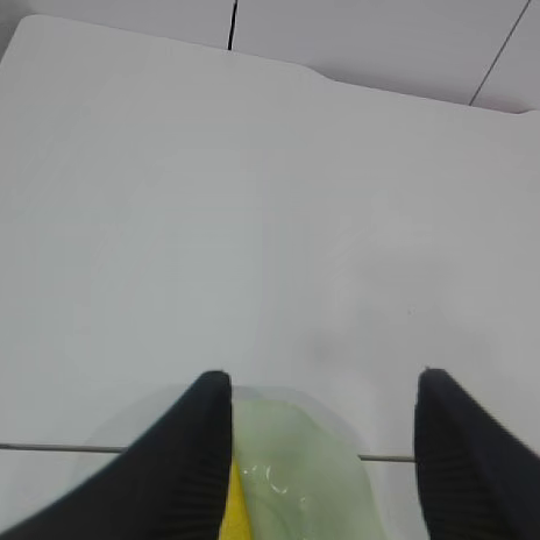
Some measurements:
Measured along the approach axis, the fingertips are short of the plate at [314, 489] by 11 inches.
